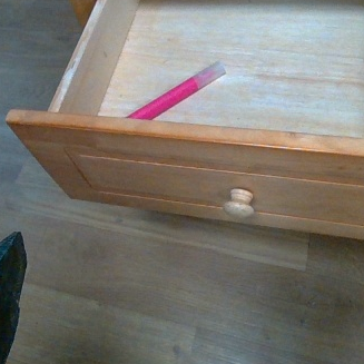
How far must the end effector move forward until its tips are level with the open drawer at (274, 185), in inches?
7.7
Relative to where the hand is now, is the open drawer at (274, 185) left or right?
right
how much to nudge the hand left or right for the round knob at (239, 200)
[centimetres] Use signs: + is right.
+5.3
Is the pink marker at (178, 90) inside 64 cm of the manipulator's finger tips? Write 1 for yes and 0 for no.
1
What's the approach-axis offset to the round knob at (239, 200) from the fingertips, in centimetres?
21.0
